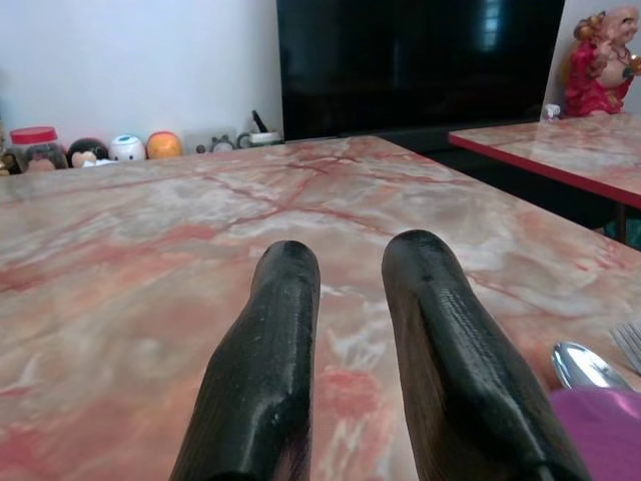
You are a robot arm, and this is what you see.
| the spoon bowl at x=583, y=366–the spot at pixel x=111, y=308 distance (cm) | 33.9 |
| the spot at pixel x=118, y=343 distance to camera (cm) | 28.9 |
| the spoon bowl at x=583, y=366 camera distance (cm) | 23.6 |
| the spot at pixel x=56, y=154 camera range (cm) | 105.2 |
| the spot at pixel x=166, y=423 or the spot at pixel x=111, y=308 in front | spot at pixel x=166, y=423 |
| lens-to-spot at pixel x=175, y=151 distance (cm) | 118.0 |
| closer: the spot at pixel x=485, y=195 or the spot at pixel x=467, y=290 | spot at pixel x=467, y=290 |
